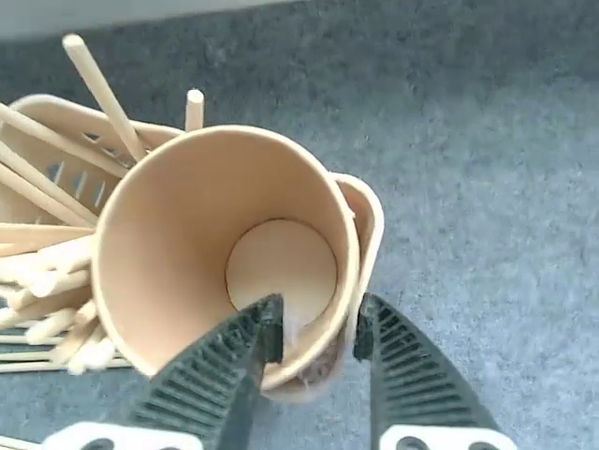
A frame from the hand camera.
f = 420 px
camera proximity the spot at pixel 522,161 vs the spot at pixel 39,85: The spot at pixel 522,161
estimated depth of the spot at pixel 341,390: 27.8 centimetres
the spot at pixel 284,406 z-depth: 27.9 centimetres
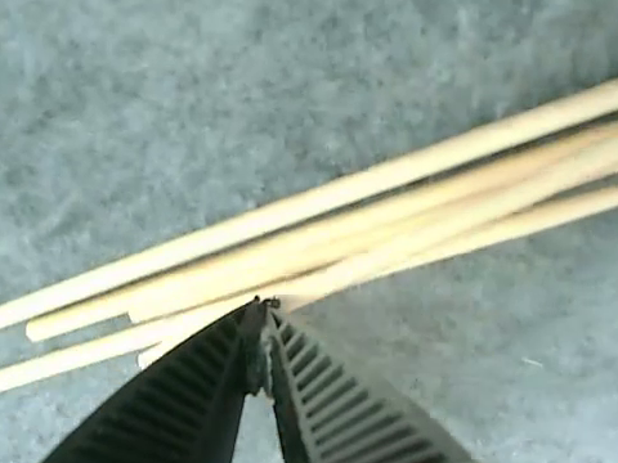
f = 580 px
estimated depth of the loose chopsticks at 389,214: 12.0 centimetres
the spot at pixel 361,400 z-depth: 9.8 centimetres
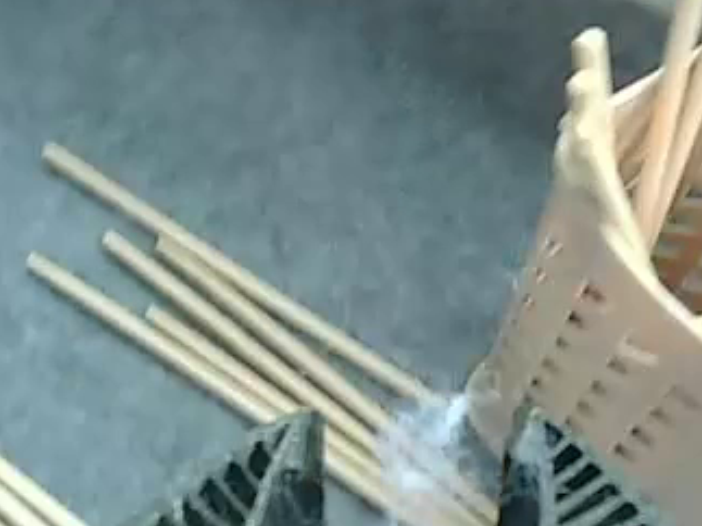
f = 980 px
estimated depth of the spot at pixel 474,418: 34.7 centimetres
the spot at pixel 133,148 z-depth: 40.3 centimetres
